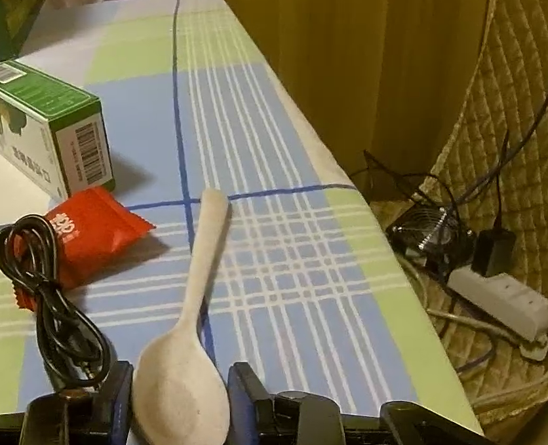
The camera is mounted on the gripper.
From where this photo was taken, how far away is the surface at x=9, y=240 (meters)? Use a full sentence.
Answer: Looking through the camera, the surface at x=9, y=240 is about 0.19 m away.
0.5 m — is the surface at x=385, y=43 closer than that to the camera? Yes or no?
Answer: no
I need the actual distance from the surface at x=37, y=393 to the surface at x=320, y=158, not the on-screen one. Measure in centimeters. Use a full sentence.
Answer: The segment joining the surface at x=37, y=393 and the surface at x=320, y=158 has a length of 20 cm.
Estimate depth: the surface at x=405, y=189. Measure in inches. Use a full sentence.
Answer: The camera sees the surface at x=405, y=189 at a depth of 33 in.
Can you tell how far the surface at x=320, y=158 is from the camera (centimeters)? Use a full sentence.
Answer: The range from the camera to the surface at x=320, y=158 is 29 cm.
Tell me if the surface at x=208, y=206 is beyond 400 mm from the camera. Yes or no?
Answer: no
